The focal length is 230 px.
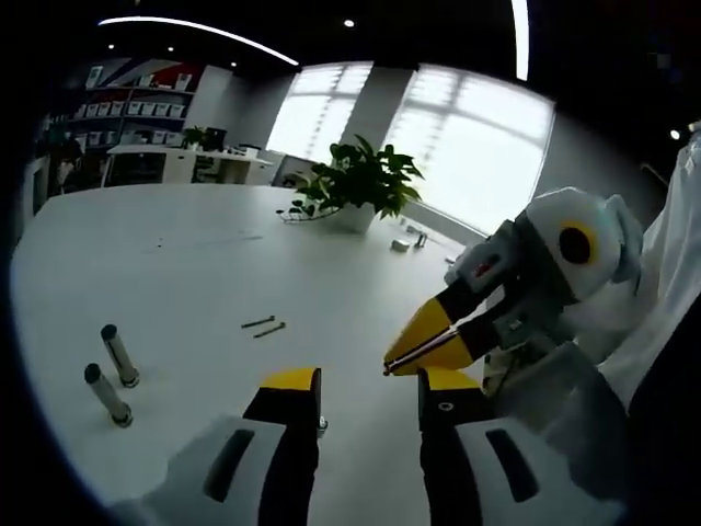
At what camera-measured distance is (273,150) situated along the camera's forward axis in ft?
11.367

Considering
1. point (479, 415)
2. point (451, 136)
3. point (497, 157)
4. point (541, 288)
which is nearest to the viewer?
point (479, 415)

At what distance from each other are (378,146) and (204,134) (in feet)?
7.602

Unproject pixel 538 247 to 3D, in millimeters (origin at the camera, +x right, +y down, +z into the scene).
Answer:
(115, -14, 124)

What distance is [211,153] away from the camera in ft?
7.366

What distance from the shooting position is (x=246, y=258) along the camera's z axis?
0.416m

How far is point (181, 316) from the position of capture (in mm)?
222

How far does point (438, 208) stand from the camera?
2.341 m

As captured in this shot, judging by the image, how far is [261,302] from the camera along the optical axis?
31.9 cm

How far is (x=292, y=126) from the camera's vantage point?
3.206 metres

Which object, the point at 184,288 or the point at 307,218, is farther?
the point at 307,218

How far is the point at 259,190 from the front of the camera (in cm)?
99.6

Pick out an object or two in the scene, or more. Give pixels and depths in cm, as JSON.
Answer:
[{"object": "spare cotter pins", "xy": [259, 322], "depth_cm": 28.0}]

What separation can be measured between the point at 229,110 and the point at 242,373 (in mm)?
5738

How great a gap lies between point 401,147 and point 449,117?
0.678m

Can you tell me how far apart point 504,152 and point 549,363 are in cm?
243.9

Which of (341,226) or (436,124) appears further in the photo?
(436,124)

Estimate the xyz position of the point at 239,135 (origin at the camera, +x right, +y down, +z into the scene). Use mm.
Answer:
(-2778, -2910, 3922)
